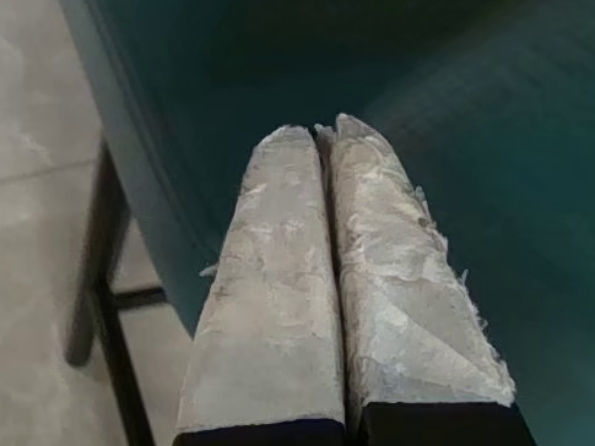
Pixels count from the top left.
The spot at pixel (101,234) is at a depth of 24.8 inches.
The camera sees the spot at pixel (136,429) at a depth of 24.8 inches.
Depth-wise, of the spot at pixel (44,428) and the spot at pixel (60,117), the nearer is the spot at pixel (44,428).
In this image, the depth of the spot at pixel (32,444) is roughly 30.6 inches.
